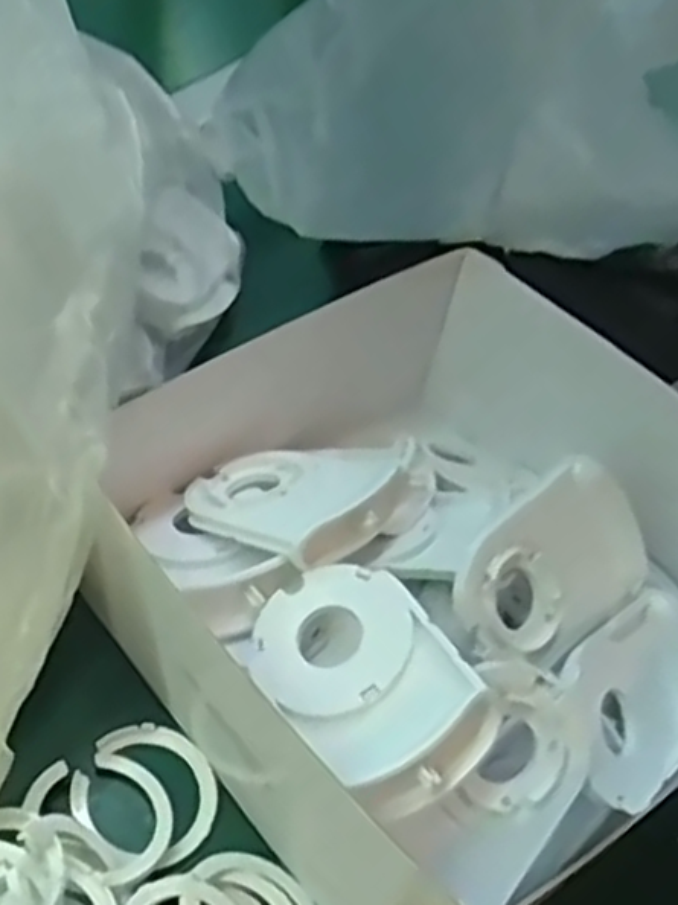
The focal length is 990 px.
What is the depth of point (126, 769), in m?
0.346
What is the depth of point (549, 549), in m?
0.342
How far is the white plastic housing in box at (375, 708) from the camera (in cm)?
30.8
